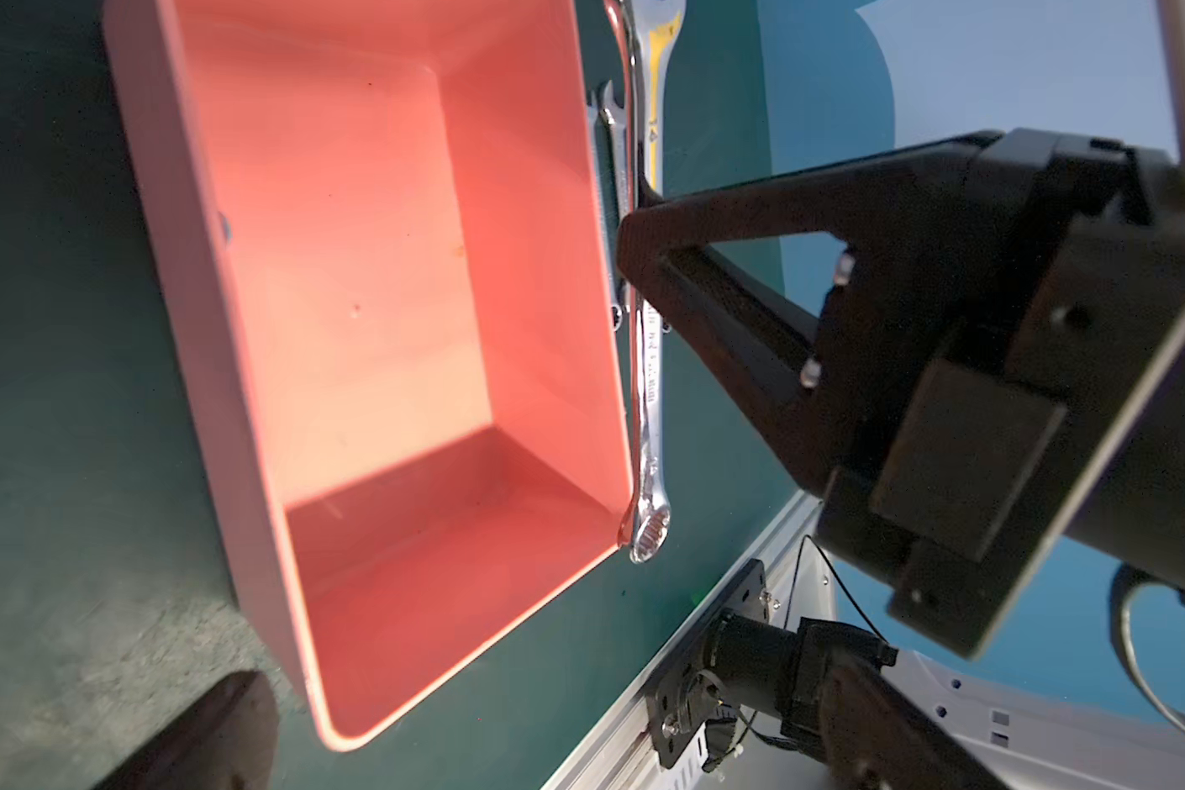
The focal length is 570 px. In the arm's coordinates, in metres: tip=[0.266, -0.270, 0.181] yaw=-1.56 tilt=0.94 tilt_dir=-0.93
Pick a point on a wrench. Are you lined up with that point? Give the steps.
Wrench: at (643, 15)
Spot straight below the gripper: (228, 491)
Gap right in the image ≈ 0.057 m
Gap up in the image ≈ 0.131 m
Image right, in the arm's axes = (cos(yaw), sin(yaw)) = (cos(-1.56), sin(-1.56)) = (0.011, -1.000)
Image up, in the arm's axes = (-sin(yaw), cos(yaw)) = (1.000, 0.011)
Move = gap right × image right + gap up × image up = 0.057 × (0.011, -1.000) + 0.131 × (1.000, 0.011) = (0.132, -0.056) m
Target = tip + move = (0.266, -0.270) + (0.132, -0.056) = (0.398, -0.326) m
Distance to move = √(0.132² + (-0.056)²) = 0.143 m
Lined up (within 0.02 m)? 0.143 ≥ 0.02, so no
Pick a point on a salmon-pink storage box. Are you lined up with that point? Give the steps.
Salmon-pink storage box: at (346, 44)
Spot straight below the gripper: (228, 491)
Gap right in the image ≈ 0.045 m
Gap up in the image ≈ 0.169 m
Image right, in the arm's axes = (cos(yaw), sin(yaw)) = (cos(-1.56), sin(-1.56)) = (0.011, -1.000)
Image up, in the arm's axes = (-sin(yaw), cos(yaw)) = (1.000, 0.011)
Move = gap right × image right + gap up × image up = 0.045 × (0.011, -1.000) + 0.169 × (1.000, 0.011) = (0.169, -0.043) m
Target = tip + move = (0.266, -0.270) + (0.169, -0.043) = (0.435, -0.313) m
Distance to move = √(0.169² + (-0.043)²) = 0.174 m
Lined up (within 0.02 m)? 0.174 ≥ 0.02, so no
